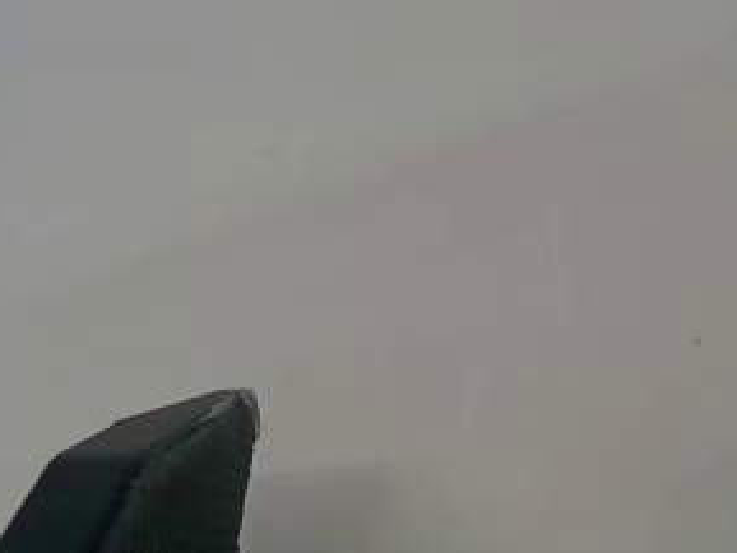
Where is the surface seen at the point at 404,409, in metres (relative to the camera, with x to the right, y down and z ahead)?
(0.004, 0.016, 0.121)

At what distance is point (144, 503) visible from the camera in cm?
7.5

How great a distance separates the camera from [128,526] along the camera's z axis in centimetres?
7.2

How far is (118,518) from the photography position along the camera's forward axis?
0.236ft

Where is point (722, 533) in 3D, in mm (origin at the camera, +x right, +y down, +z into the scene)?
(37, 27, 99)

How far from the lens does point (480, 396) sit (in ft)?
0.39

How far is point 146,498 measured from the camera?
75mm

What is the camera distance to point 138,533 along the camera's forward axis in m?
0.07

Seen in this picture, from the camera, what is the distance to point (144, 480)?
0.251 ft

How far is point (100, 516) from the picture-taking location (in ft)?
0.23

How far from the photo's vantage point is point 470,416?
0.12 metres

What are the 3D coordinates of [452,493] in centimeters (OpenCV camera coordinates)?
(0.9, 2.4, 11.1)
